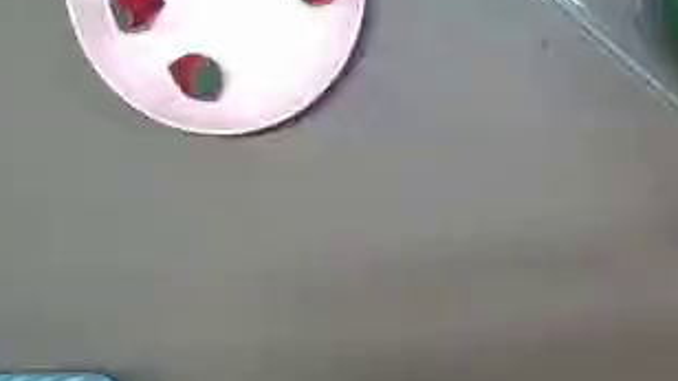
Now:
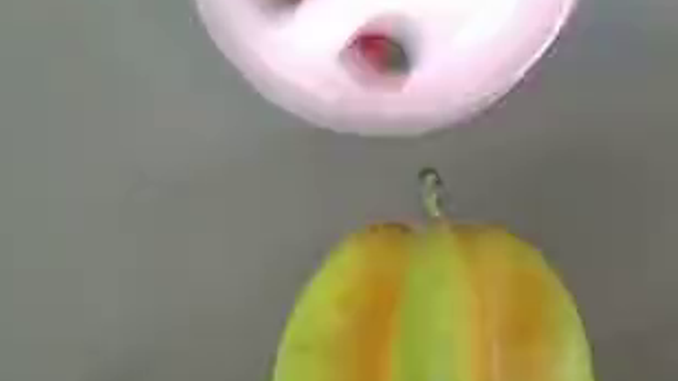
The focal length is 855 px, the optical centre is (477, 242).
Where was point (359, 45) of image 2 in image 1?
[183, 67]
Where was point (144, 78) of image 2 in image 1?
[19, 58]
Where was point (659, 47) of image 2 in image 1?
[412, 117]
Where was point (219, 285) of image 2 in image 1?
[42, 230]
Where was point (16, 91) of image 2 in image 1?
out of view
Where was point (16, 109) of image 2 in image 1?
out of view
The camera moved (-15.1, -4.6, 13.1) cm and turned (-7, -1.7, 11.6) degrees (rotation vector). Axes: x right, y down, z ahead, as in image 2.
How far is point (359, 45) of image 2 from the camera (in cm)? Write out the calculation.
Match in image 1: (183, 67)
Lens distortion: small
Corrected for the turn = (183, 67) rotated by (7, 1.7, -11.6) degrees = (163, 20)
Disparity in x = 163 - 359 = -196 px
Pixels from centre = 163 - 477 = -314 px
Depth = (focal length · move right - pixels from centre · move ahead) / disparity = (855 · (-15.1) - (-314) · 13.1) / (-196) = (-12910.5 - (-4113.4)) / (-196) = -8797.1 / (-196) = 44.9 cm
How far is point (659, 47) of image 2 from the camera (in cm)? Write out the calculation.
Match in image 1: (412, 117)
Lens distortion: small
Corrected for the turn = (412, 117) rotated by (7, 1.7, -11.6) degrees = (401, 23)
Disparity in x = 401 - 659 = -258 px
Pixels from centre = 401 - 477 = -76 px
Depth = (focal length · move right - pixels from centre · move ahead) / disparity = (855 · (-15.1) - (-76) · 13.1) / (-258) = (-12910.5 - (-995.6)) / (-258) = -11914.9 / (-258) = 46.2 cm
